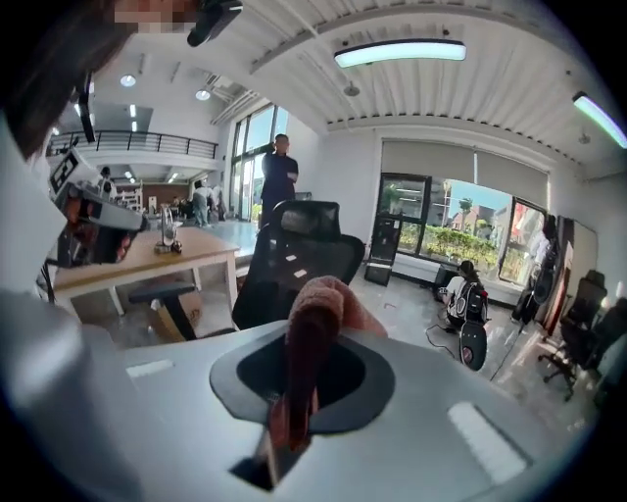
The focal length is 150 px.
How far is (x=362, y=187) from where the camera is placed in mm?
2771

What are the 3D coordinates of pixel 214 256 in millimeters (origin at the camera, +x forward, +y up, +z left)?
(746, -55, 535)

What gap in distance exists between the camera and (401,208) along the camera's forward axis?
102.65 inches

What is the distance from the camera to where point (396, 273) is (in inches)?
98.18

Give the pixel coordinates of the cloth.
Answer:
(313, 314)

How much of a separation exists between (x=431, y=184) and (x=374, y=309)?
2.484 m

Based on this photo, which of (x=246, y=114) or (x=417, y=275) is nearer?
(x=417, y=275)

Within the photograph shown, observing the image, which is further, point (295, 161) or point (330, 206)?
point (295, 161)

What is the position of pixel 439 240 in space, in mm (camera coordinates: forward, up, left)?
(2262, 112, -2461)

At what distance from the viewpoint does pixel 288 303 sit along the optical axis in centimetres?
56.7

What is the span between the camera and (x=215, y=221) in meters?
4.363

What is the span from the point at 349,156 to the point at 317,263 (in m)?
3.050

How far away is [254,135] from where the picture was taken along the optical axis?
4574 mm

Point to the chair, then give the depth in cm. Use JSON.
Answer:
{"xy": [294, 264], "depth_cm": 62.3}

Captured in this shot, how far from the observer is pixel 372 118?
7.243 feet

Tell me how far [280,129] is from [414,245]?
4876 mm

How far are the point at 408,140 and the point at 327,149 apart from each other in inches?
67.20

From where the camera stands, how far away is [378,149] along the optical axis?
7.962 ft

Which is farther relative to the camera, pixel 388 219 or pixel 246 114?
pixel 246 114
